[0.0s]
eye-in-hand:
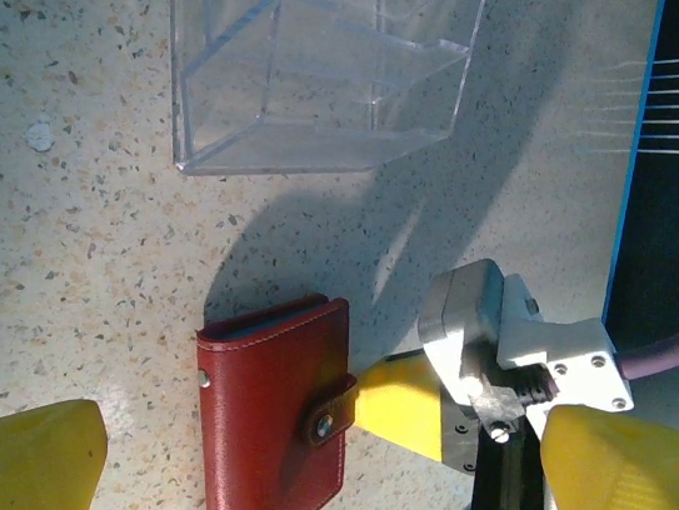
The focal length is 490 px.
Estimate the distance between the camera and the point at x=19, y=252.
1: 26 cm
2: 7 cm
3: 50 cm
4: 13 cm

4

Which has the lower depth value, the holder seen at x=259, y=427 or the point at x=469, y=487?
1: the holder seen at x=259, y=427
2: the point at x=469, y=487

1

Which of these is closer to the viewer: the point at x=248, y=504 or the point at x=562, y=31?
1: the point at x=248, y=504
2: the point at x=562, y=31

1

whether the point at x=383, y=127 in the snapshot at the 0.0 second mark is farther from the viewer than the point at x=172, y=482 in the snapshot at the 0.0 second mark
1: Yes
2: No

1

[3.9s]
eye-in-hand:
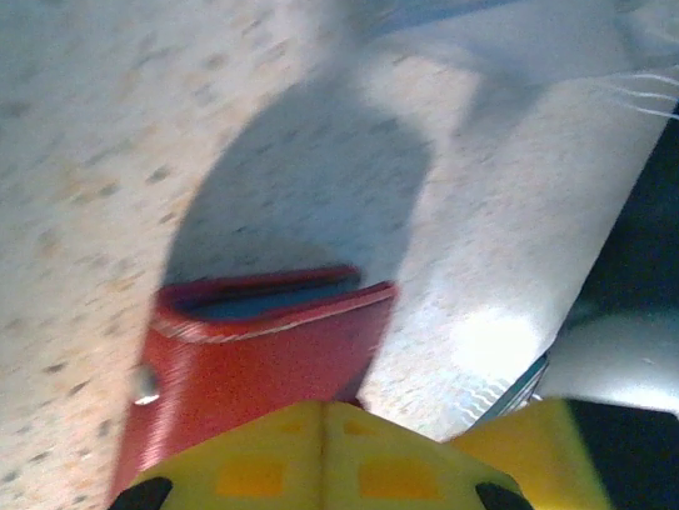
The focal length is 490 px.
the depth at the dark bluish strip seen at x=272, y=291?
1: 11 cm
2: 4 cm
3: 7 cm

1

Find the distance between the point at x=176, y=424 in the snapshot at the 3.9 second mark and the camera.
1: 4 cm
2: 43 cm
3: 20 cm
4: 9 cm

4

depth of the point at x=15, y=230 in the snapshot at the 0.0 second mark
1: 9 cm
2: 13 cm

2

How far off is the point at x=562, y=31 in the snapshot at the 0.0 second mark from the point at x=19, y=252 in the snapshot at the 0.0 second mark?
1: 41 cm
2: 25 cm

1

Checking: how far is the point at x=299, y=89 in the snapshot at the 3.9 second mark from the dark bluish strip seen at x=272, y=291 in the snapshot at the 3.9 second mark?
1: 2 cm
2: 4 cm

2

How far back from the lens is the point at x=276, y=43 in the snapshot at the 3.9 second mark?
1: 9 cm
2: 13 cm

1

